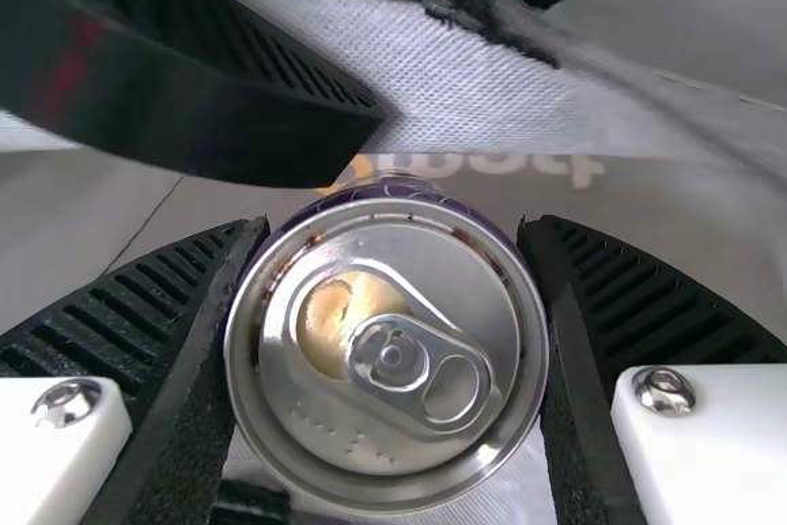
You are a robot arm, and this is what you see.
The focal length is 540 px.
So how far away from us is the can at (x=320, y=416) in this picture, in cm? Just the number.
9.2

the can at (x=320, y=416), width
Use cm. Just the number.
5.5

